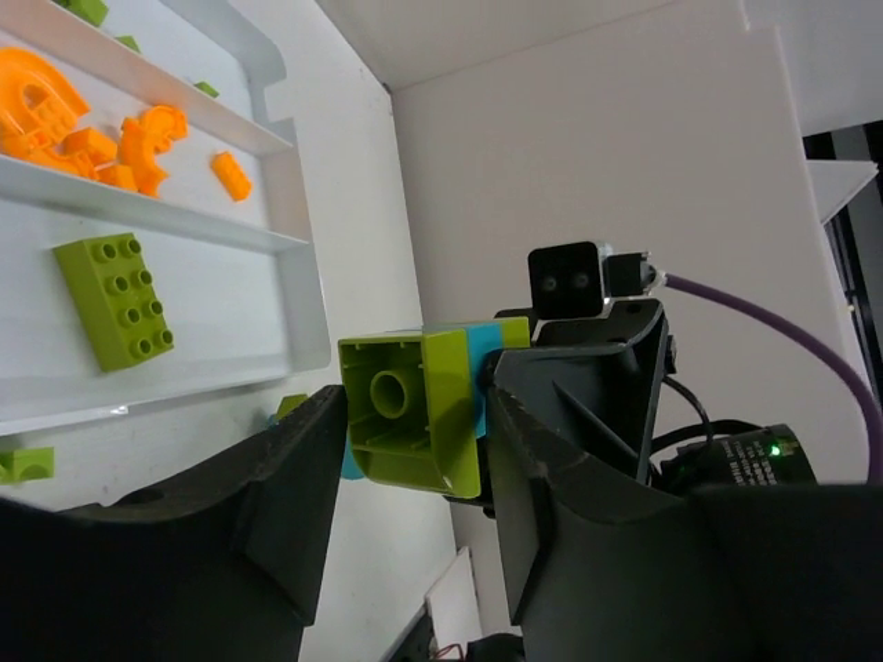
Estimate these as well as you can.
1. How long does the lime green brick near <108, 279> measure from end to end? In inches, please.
2.4 in
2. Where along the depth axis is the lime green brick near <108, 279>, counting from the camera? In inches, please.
10.0 in
